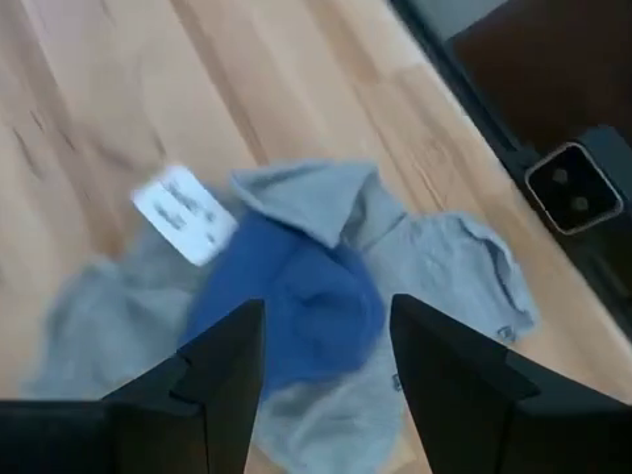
- Find the distance between the point at (345, 429) and the camera. Don't use digits.
- Two hundred seven millimetres.
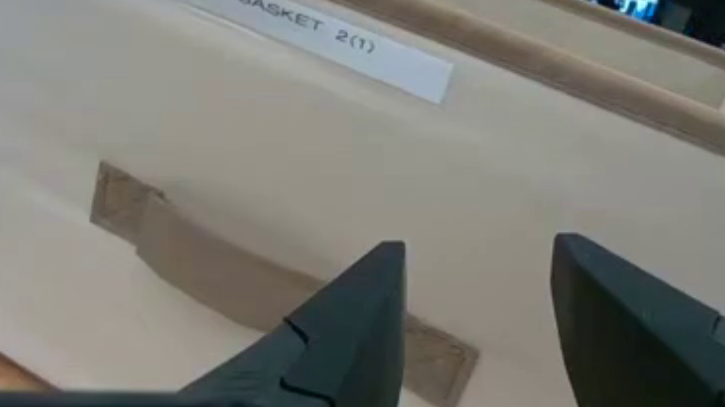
- Find the distance between the point at (459, 362) and the camera. Don't use digits.
- Two hundred eight millimetres.
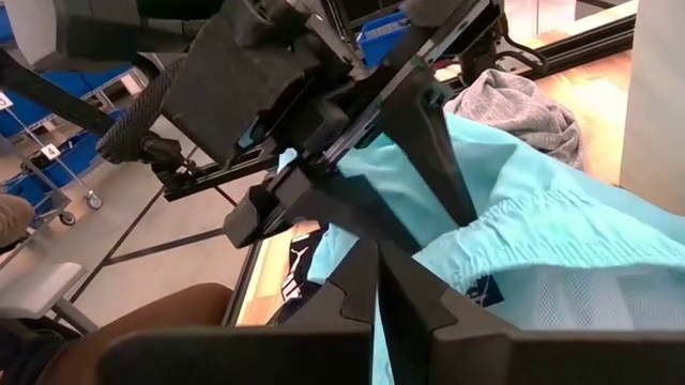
- Find the distance between the point at (362, 251) and the camera. Don't use digits.
- Ninety-four millimetres.
